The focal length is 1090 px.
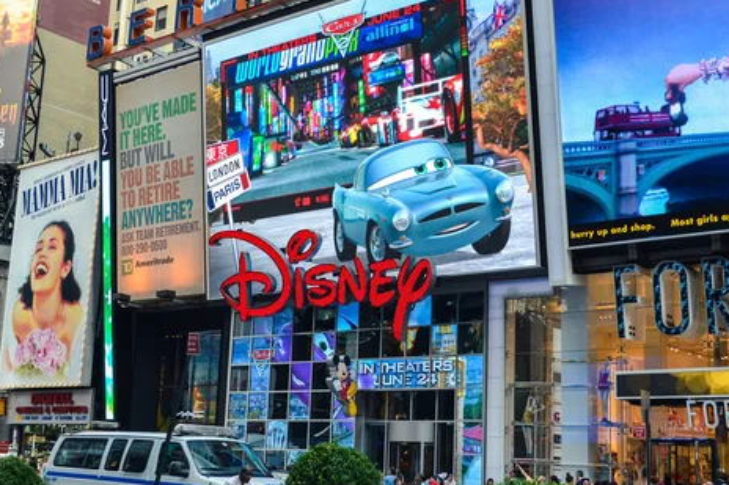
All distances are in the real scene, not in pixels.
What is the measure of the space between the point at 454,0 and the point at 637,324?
11.1 meters

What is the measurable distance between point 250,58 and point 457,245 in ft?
36.4

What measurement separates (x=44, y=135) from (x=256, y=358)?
1259 inches

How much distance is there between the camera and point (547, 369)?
32.5 meters

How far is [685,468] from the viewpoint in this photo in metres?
28.8

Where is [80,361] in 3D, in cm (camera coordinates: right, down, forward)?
(-1133, 477, 4393)

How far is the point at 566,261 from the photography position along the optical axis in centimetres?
3074

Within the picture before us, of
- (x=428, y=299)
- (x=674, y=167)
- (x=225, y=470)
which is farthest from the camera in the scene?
(x=428, y=299)

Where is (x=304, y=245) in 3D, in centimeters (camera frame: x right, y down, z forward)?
(-202, 10, 3643)

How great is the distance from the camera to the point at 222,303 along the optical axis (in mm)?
40573

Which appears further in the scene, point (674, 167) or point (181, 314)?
point (181, 314)

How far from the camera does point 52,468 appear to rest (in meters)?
24.8

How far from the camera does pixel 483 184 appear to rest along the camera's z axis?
3210cm

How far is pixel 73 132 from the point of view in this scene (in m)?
66.9

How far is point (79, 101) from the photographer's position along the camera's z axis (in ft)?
223

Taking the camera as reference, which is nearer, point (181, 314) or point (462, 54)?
point (462, 54)

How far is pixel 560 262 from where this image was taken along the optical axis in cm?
3087

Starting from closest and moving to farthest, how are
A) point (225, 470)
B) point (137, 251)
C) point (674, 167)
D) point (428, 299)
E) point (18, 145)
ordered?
1. point (225, 470)
2. point (674, 167)
3. point (428, 299)
4. point (137, 251)
5. point (18, 145)

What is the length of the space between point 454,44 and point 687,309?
1054 centimetres

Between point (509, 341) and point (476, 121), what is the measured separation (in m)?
6.76

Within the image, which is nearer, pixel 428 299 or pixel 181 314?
pixel 428 299

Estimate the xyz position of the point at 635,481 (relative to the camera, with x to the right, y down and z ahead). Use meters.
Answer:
(7.42, 6.54, 29.82)

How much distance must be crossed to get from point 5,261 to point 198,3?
80.6 ft
